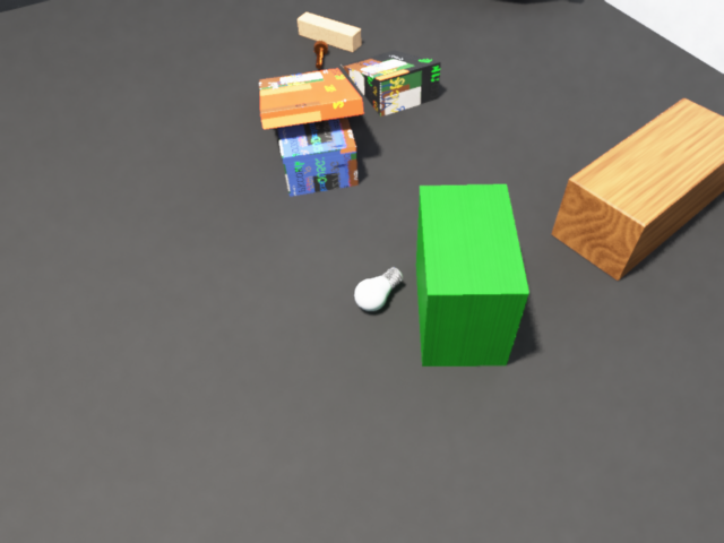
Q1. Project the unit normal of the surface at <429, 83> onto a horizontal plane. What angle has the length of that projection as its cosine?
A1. 0 degrees

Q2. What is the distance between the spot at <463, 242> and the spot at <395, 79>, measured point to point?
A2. 23.5 centimeters

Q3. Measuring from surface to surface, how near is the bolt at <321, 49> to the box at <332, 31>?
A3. 1.3 centimeters

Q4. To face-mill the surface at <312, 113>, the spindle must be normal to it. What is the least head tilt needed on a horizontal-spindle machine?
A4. 23 degrees

